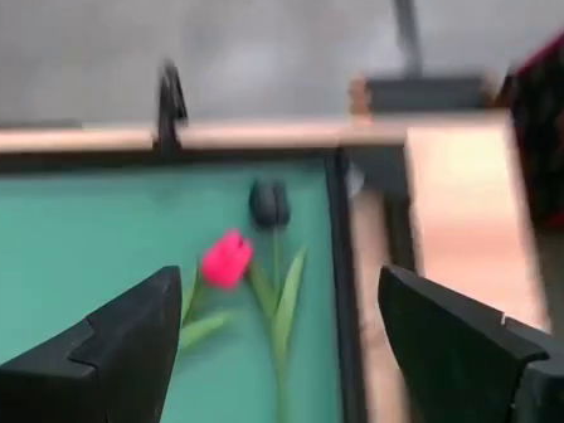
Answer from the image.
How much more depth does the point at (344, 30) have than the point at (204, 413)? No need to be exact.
My estimate is 1110 mm.
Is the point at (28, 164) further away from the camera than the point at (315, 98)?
no
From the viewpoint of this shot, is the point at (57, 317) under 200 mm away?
no
